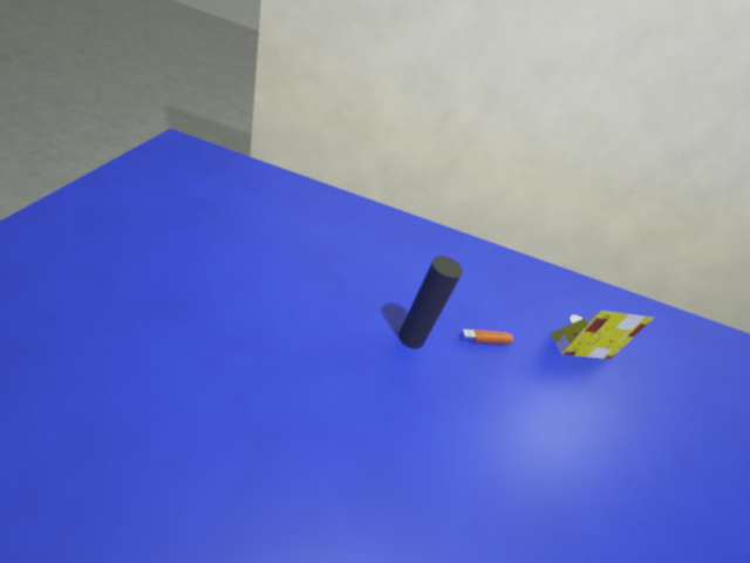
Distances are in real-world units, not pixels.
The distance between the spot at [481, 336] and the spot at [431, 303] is 0.09 m.
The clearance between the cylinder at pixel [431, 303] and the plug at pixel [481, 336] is 0.04 m.
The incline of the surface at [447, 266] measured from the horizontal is 0 deg.
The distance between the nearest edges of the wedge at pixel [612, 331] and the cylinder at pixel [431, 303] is 0.15 m.
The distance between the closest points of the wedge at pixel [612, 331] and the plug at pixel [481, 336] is 0.06 m.
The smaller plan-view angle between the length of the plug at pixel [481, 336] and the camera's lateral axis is 7 deg.
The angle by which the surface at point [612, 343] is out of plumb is 0 deg.
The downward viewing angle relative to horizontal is 40 deg.
